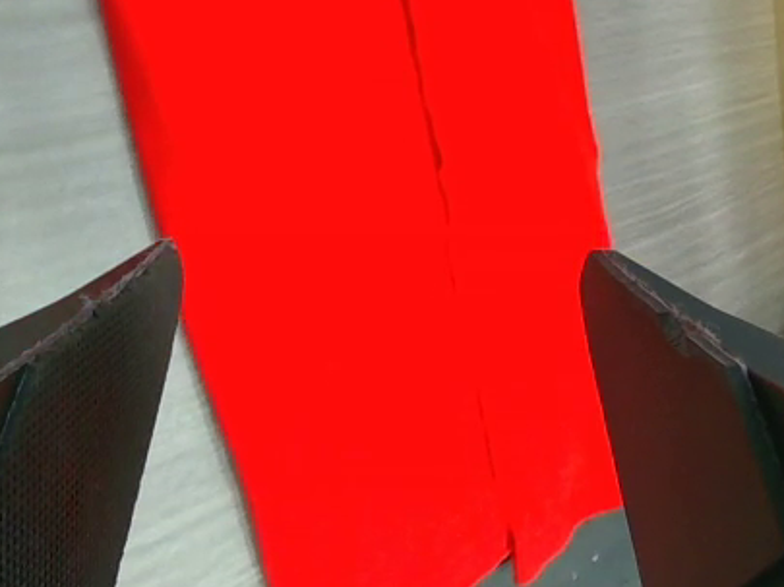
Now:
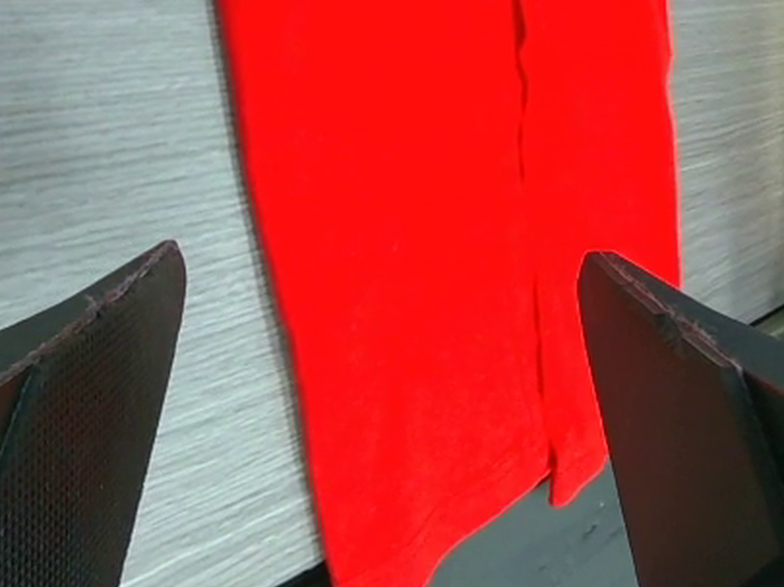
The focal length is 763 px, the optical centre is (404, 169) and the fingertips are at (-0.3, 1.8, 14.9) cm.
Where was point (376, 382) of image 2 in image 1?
[322, 487]
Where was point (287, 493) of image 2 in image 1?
out of view
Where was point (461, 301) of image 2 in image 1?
[401, 403]
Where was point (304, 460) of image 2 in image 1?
[260, 562]
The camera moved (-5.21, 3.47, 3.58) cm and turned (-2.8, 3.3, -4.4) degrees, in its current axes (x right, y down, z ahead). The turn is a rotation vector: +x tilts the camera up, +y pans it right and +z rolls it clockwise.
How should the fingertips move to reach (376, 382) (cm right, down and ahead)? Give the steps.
Match in image 1: (322, 487)
Lens distortion: small
Corrected for the turn = (322, 487) rotated by (2.8, -3.3, 4.4) degrees = (257, 438)
Shift in x = 257 - 376 = -119 px
Pixels from centre = 257 - 404 = -147 px
Depth = (focal length * move right - pixels from centre * move ahead) / shift = (763 * (-5.21) - (-147) * 3.58) / (-119) = (-3975.23 - (-526.26)) / (-119) = -3448.97 / (-119) = 29.0 cm
Right of the camera = (x - centre x) * depth / focal length = (376 - 404) * 29.0 / 763 = -1.1 cm
Down from the camera = (y - centre y) * depth / focal length = (382 - 169) * 29.0 / 763 = 8.1 cm
From the fingertips = (right, down, depth) - fingertips = (-1.1, 8.1, 29.0) - (-0.3, 1.8, 14.9) = (-0.8, 6.3, 14.1) cm
If I closed now, would that point be between the fingertips? no
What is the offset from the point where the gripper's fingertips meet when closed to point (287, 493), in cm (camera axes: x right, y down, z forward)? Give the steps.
Match in image 1: out of view, so can't triangulate
Depth by eye ≈ 27.3 cm
Right of the camera = (x - centre x) * depth / focal length = (287 - 404) * 27.3 / 763 = -4.2 cm
Down from the camera = (y - centre y) * depth / focal length = (493 - 169) * 27.3 / 763 = 11.6 cm
From the fingertips = (right, down, depth) - fingertips = (-4.2, 11.6, 27.3) - (-0.3, 1.8, 14.9) = (-3.9, 9.8, 12.4) cm
If I closed now, would that point be between the fingertips? no
